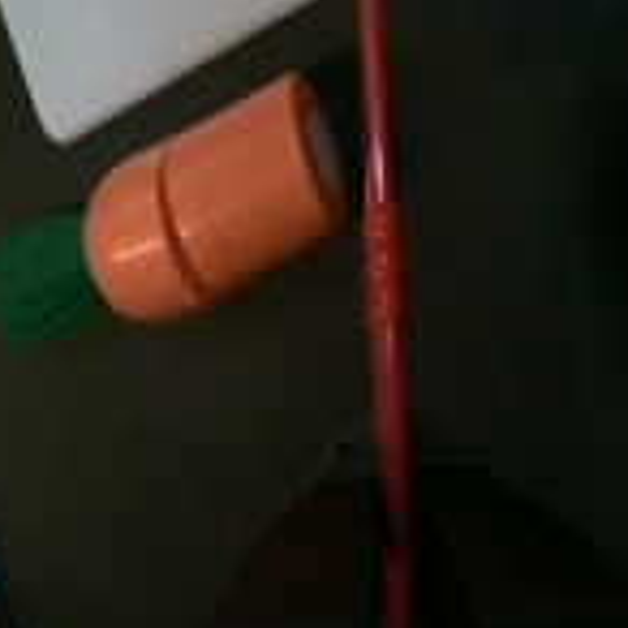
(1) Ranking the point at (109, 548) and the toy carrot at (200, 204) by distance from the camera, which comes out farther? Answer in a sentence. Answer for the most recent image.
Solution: The point at (109, 548) is the farther one.
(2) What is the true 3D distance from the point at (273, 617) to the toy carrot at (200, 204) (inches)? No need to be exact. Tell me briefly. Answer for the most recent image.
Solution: ~5 inches
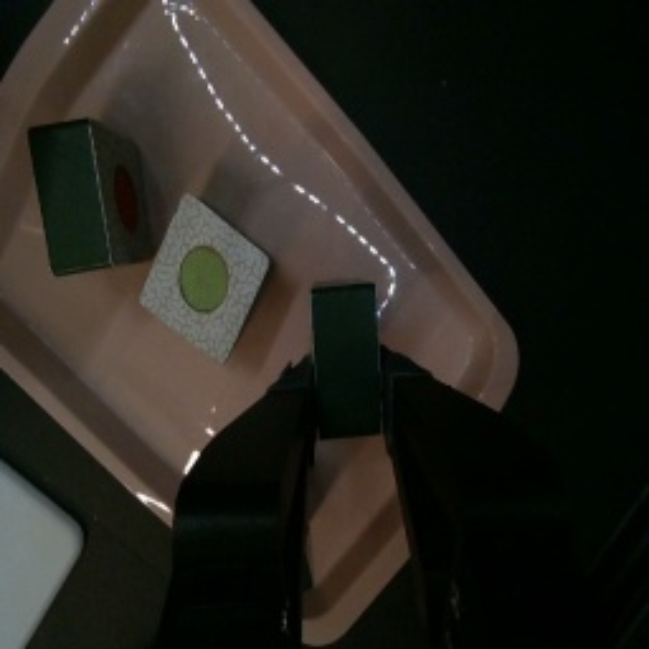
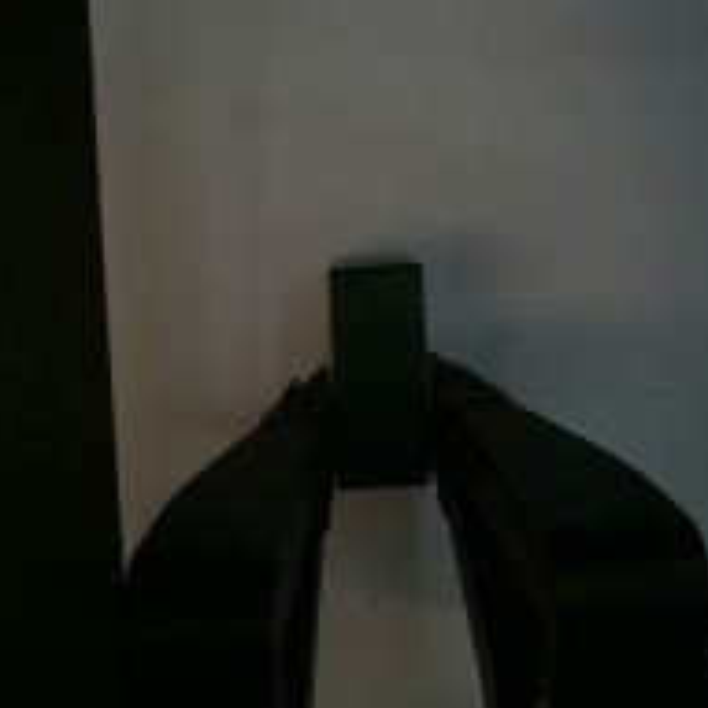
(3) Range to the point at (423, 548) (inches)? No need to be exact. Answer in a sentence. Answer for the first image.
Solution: Its depth is about 4 inches.
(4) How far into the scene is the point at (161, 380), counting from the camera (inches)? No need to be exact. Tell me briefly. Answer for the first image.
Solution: About 10 inches from the camera.
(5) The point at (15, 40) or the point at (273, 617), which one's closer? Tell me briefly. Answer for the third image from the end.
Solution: The point at (273, 617), by the look of it.
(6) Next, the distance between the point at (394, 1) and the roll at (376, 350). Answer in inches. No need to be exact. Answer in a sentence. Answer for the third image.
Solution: It's about 3 inches.
